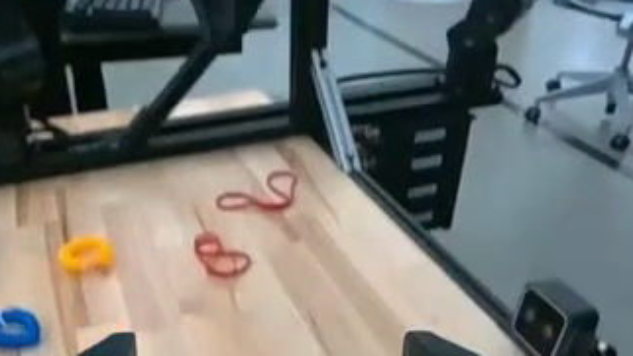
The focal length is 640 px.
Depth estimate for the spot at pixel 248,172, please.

Looks like 724 mm.

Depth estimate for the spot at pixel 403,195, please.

Looks like 910 mm.

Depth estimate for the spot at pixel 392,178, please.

Looks like 889 mm.

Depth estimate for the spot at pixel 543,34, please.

Looks like 3990 mm.

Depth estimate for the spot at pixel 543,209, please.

Looks like 2359 mm.

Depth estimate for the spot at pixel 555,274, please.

Looks like 2008 mm.

